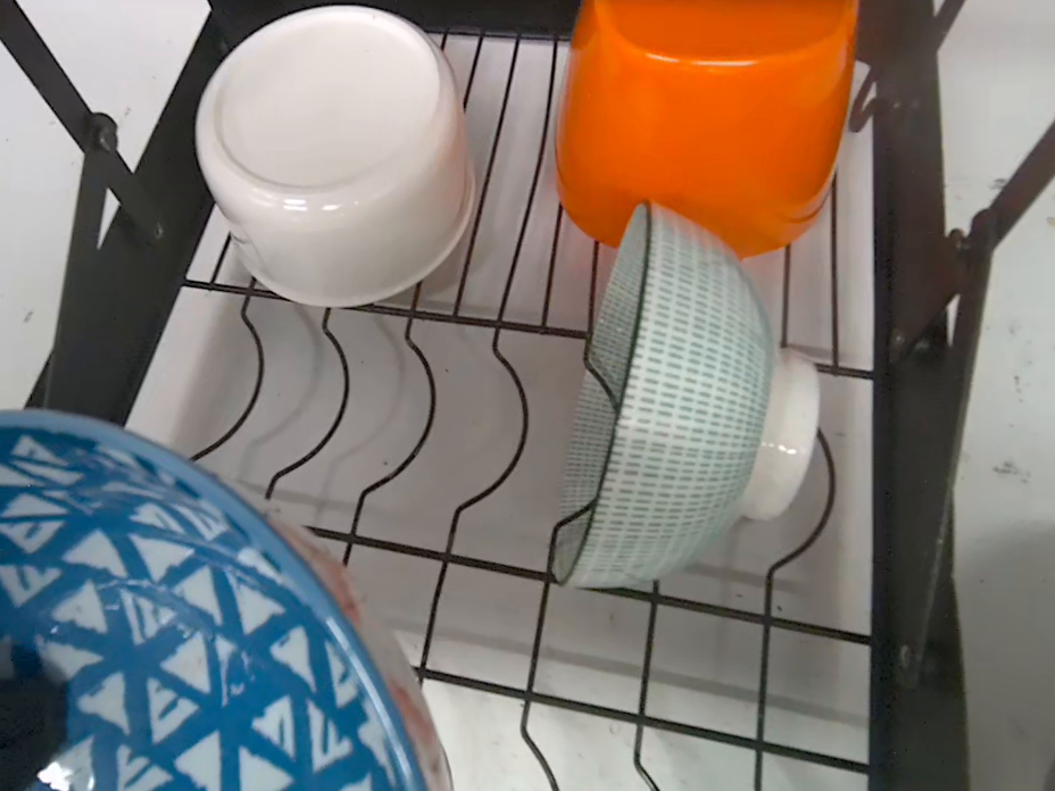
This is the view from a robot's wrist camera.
If someone blew on the white bowl at (x=329, y=115) from the side facing the middle of the photo, which way would it drift in the image, right or left?
left

Would the orange bowl at (x=715, y=25) get closer to the centre if the camera's view shifted right?
yes

